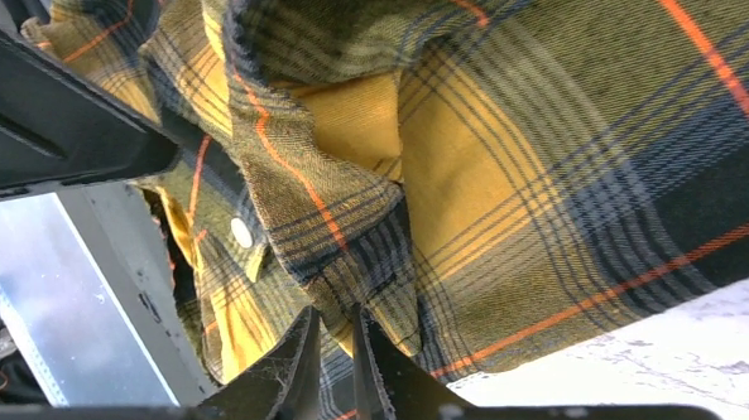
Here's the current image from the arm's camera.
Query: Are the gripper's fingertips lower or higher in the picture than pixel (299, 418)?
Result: higher
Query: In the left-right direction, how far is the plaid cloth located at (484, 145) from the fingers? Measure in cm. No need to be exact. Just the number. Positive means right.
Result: 4
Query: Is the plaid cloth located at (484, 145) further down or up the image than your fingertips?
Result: up
